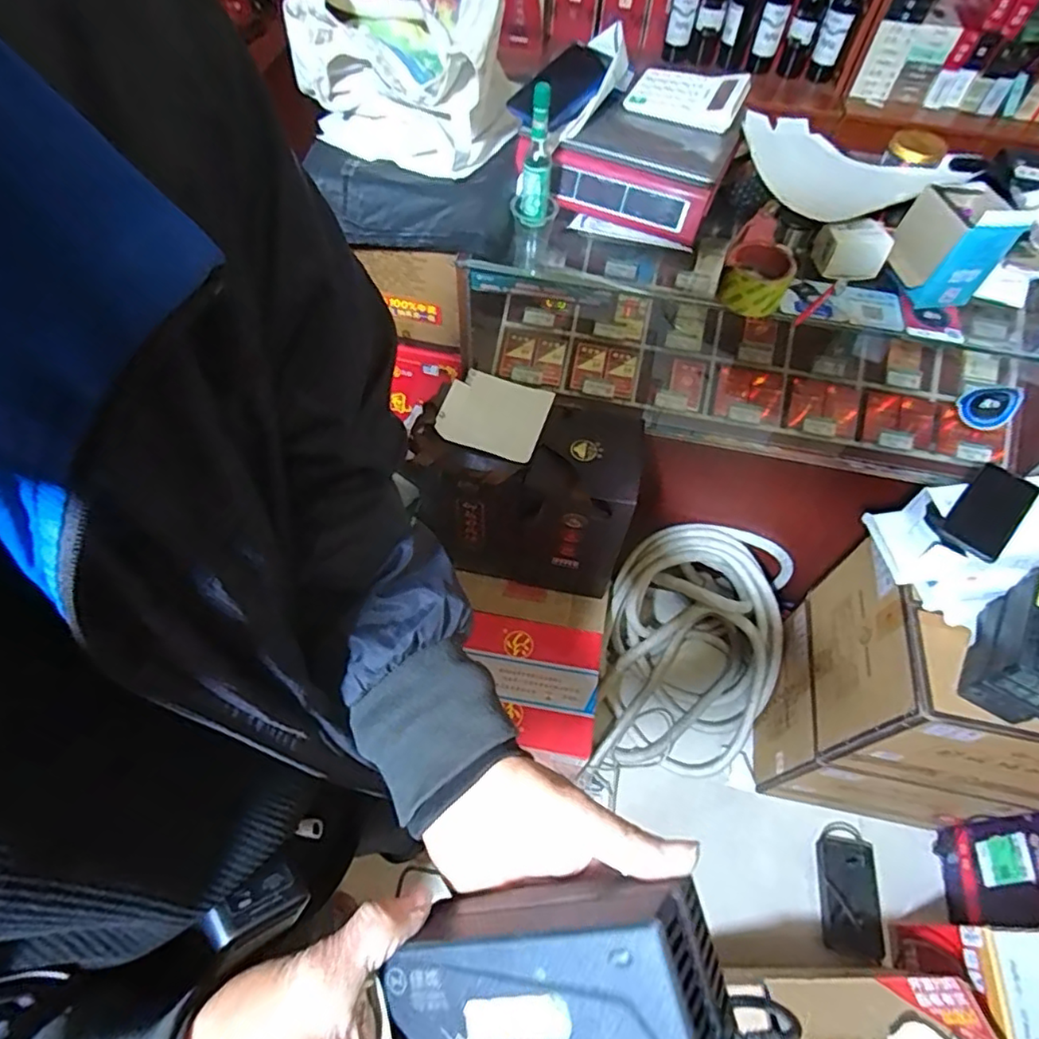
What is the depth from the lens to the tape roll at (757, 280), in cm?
85.2
